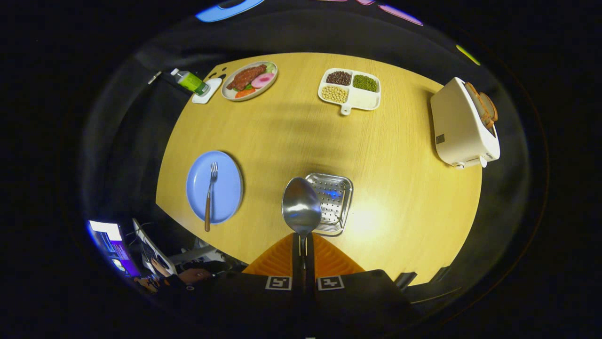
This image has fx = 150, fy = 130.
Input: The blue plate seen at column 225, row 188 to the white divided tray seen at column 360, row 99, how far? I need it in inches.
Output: 17.1 inches
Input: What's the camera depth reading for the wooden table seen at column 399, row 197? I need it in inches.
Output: 11.1 inches
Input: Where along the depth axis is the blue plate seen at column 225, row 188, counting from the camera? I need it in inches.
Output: 14.2 inches
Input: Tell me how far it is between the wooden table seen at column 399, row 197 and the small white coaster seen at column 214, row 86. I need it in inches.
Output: 30.7 inches
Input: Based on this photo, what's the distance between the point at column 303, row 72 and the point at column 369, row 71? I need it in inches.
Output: 8.4 inches
